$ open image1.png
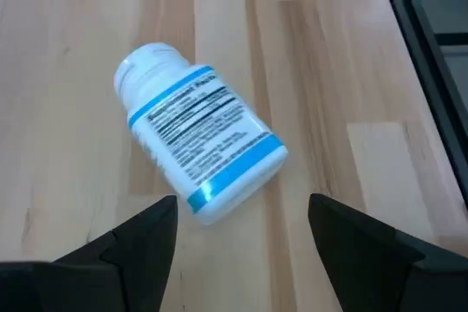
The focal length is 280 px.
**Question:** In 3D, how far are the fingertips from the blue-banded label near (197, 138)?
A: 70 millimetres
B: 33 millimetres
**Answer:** B

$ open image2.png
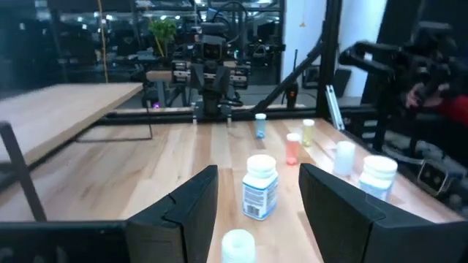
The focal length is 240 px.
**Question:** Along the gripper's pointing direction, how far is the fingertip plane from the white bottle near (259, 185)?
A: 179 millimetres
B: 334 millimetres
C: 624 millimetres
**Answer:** A

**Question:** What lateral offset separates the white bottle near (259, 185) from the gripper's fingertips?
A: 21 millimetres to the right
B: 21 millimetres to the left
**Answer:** A

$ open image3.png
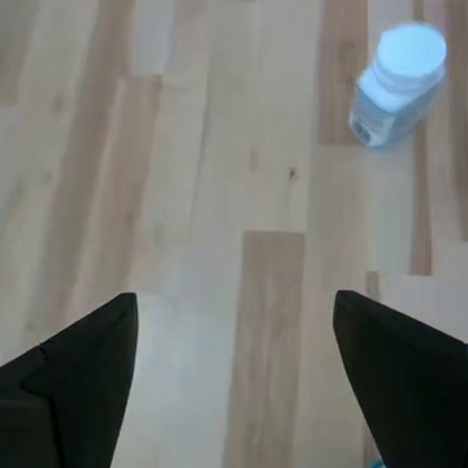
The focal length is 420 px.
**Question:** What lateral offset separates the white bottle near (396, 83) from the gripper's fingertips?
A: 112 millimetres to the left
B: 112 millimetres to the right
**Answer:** B

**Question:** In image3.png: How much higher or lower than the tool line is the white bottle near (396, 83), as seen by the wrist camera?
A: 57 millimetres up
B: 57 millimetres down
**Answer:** A

